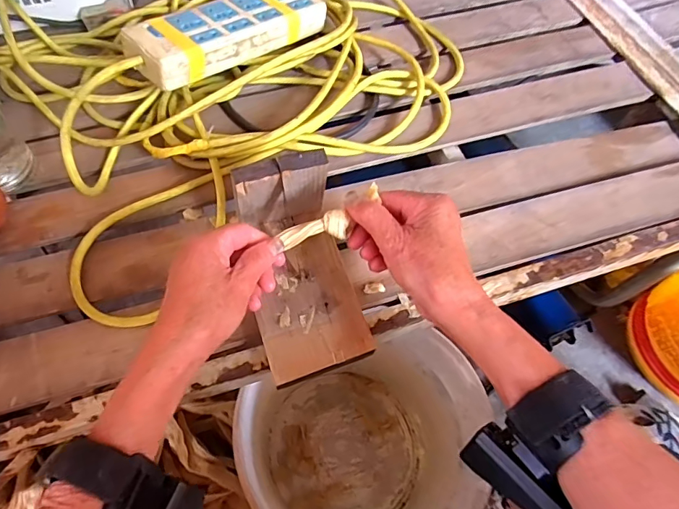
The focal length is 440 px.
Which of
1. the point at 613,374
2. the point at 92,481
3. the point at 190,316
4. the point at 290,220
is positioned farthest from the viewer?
the point at 613,374

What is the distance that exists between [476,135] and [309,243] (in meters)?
0.245

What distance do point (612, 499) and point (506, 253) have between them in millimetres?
232

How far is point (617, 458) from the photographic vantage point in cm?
24.2

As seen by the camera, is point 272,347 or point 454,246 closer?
point 454,246

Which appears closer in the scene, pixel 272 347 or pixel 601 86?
pixel 272 347

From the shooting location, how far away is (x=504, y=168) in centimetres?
48.2

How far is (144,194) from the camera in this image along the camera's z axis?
0.433 m

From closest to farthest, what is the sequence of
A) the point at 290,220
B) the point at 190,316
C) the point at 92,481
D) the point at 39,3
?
1. the point at 92,481
2. the point at 190,316
3. the point at 290,220
4. the point at 39,3

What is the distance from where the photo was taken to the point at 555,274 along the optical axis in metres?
0.428

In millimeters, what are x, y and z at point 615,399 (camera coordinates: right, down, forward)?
(438, 233, 763)

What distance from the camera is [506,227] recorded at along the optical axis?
44.6cm

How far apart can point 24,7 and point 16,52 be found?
0.399 ft

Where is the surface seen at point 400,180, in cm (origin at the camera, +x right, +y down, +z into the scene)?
(6.1, -7.5, 46.1)

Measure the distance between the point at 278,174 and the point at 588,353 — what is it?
26.38 inches

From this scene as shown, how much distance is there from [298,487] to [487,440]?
16.77 inches

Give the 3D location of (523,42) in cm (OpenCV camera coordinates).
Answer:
(22.9, -26.8, 58.8)

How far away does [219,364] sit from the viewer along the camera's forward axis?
35.7 cm

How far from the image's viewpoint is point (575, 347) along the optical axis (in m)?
0.789

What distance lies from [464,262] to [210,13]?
376 mm

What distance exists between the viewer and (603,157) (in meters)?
0.505

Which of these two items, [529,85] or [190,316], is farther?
[529,85]

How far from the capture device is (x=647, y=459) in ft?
0.797
